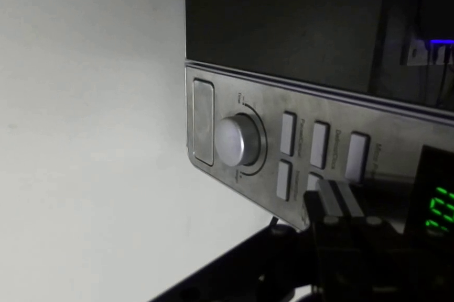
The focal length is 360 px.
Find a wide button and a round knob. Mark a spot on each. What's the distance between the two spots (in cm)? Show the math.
Wide button: pixel (357, 156), depth ~ 15.9 cm
Round knob: pixel (236, 140), depth ~ 20.9 cm
Difference across the image ~ 5.8 cm
Depth difference = 20.9 - 15.9 = 5.0 cm
Distance = sqrt(difference across the image**2 + depth difference**2) = sqrt(5.8**2 + 5.0**2) = 7.7 cm
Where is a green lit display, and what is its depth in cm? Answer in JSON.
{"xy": [447, 200], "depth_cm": 13.3}
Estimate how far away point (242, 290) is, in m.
0.097
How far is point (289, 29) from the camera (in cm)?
17.8
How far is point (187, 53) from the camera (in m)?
0.254
